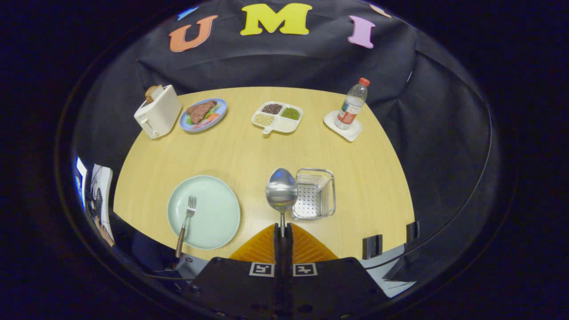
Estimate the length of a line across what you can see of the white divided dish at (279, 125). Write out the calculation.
Physical size ~ 17.4 cm
Edges: (251, 118), (301, 118)
Apparent size = 301 - 251 = 50 px
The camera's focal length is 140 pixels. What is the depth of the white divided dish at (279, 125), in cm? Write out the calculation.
Distance = focal length * physical size / apparent size = 140 * 17.4 / 50 = 48.7 cm
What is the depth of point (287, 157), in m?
0.398
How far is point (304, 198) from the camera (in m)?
0.331
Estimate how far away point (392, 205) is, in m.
0.324
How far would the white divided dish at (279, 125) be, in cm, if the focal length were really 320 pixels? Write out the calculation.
Distance = focal length * physical size / apparent size = 320 * 17.4 / 50 = 111.4 cm
